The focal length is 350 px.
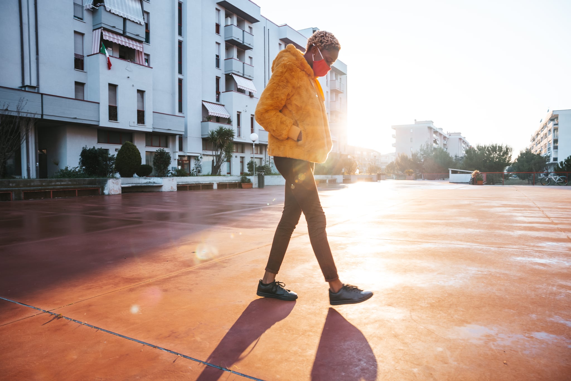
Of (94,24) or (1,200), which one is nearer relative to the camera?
(1,200)

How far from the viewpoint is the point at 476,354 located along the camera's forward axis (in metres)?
1.50

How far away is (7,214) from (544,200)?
13654 mm

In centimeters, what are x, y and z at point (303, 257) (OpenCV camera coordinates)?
(17, 63, 324)

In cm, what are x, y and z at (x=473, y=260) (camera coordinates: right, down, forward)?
(166, 62, 306)

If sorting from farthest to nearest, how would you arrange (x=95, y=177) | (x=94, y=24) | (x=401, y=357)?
(x=94, y=24) > (x=95, y=177) > (x=401, y=357)

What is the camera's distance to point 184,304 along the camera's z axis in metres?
2.10

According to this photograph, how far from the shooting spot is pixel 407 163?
203ft

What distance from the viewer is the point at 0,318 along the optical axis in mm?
1900

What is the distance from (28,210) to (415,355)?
9.03 m

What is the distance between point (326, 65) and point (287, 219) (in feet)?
3.60

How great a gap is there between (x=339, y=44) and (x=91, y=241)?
11.8 ft

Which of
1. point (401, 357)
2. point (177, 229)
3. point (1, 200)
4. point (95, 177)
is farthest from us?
point (95, 177)

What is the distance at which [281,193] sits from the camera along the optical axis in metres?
14.4

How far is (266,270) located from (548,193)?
16738mm

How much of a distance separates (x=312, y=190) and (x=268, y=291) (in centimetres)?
71

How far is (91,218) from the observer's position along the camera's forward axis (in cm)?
626

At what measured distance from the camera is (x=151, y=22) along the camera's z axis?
22.4 meters

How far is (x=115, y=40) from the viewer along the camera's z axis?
775 inches

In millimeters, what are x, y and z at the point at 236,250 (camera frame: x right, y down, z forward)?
(-509, 621, 3555)

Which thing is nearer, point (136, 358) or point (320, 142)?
point (136, 358)

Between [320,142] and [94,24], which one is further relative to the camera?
[94,24]

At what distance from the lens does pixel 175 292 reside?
2.33 m
